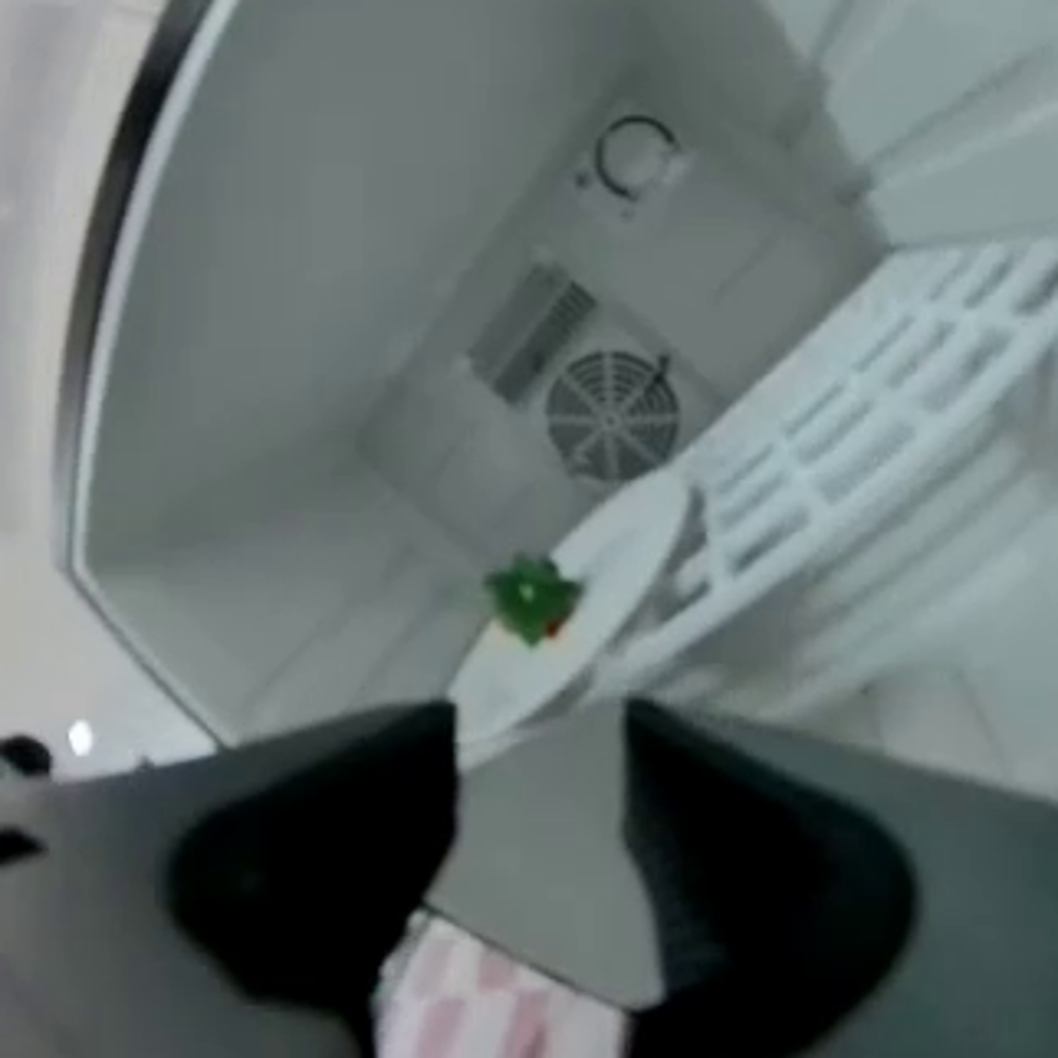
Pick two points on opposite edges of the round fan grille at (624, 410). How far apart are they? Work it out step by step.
Actual span ≈ 7.9 cm
Edge pixels: (549, 436), (674, 394)
Apparent span = sqrt((674 - 549)^2 + (436 - 394)^2) = 132 px
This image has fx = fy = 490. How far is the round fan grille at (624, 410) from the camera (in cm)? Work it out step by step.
Distance from the camera = focal length * actual span / apparent span = 490 * 7.9 / 132 = 29.3 cm
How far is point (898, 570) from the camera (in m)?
0.28
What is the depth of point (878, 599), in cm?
28.8
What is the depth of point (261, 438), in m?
0.25
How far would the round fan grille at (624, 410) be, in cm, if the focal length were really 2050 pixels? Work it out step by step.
Distance from the camera = focal length * actual span / apparent span = 2050 * 7.9 / 132 = 122.7 cm
